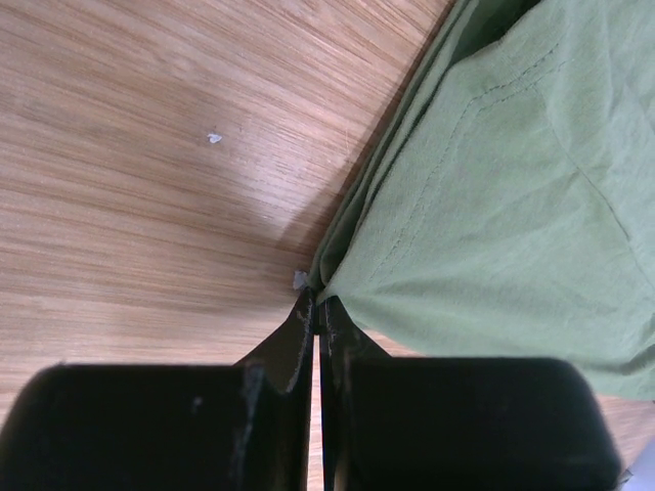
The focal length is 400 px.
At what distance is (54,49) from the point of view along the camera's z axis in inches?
3.38

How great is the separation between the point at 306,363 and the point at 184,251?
6.1 cm

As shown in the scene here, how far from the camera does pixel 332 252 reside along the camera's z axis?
0.145 meters

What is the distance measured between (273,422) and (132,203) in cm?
8.5

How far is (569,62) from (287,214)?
12.5 cm

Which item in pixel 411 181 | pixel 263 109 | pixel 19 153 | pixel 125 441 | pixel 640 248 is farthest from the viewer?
pixel 640 248

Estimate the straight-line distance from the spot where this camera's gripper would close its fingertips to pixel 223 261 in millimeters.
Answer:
39

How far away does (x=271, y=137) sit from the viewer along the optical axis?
11.8 cm

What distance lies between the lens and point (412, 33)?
0.402ft

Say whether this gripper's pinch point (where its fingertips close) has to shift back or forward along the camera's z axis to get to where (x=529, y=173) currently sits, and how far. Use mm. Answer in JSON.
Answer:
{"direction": "forward", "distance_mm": 23}

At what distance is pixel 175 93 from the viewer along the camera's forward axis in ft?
0.330

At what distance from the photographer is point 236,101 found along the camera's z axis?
0.108m

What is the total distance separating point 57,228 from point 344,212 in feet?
0.278

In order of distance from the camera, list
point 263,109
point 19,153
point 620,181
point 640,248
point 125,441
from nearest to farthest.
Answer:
point 125,441 → point 19,153 → point 263,109 → point 620,181 → point 640,248

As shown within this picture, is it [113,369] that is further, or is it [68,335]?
[68,335]

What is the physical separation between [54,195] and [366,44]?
0.094 metres

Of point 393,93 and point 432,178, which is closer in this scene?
point 393,93

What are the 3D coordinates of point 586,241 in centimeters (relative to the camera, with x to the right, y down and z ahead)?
(14.6, -0.3, 22.5)

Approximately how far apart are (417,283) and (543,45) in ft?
0.330

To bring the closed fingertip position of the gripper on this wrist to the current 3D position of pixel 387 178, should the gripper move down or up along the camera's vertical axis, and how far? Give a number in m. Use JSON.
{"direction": "up", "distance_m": 0.043}

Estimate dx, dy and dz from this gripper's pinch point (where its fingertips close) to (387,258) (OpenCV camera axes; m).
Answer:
(0.026, -0.014, 0.005)

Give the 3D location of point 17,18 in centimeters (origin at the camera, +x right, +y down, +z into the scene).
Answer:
(-6.3, -4.7, 8.1)

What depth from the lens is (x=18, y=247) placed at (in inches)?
3.94

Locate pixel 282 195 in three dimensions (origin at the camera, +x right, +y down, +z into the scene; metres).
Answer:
(-0.014, -0.017, 0.128)

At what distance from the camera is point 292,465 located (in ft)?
0.206

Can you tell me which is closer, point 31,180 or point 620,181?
point 31,180

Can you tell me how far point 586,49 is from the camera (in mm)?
155
